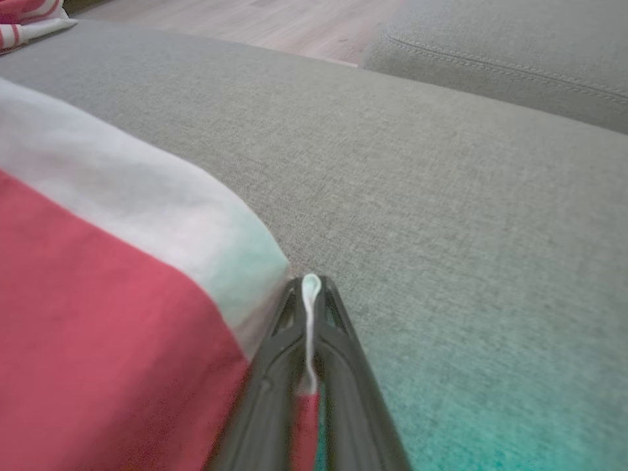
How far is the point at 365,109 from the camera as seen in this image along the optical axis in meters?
0.183

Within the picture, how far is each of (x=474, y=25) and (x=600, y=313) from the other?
0.350 meters

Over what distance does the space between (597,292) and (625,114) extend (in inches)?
11.13

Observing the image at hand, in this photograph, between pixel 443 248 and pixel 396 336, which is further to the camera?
pixel 443 248

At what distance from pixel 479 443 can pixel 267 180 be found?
0.115 metres

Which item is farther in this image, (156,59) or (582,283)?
(156,59)

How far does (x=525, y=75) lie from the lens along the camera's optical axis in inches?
12.31

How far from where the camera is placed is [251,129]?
169 millimetres

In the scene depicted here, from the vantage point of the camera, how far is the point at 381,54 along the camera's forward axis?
0.379 metres

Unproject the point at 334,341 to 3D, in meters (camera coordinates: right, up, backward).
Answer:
(0.005, -0.025, -0.073)

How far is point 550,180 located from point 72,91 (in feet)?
0.917

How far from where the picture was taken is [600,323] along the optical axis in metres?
0.094

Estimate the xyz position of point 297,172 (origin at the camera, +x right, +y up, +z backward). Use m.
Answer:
(-0.007, 0.027, -0.143)

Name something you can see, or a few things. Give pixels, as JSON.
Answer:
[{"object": "cloth", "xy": [18, 275]}]

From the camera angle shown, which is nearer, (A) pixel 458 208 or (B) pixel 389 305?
(B) pixel 389 305

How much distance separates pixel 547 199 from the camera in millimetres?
130

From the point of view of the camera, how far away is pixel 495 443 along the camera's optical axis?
0.074 m

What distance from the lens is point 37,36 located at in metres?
0.312
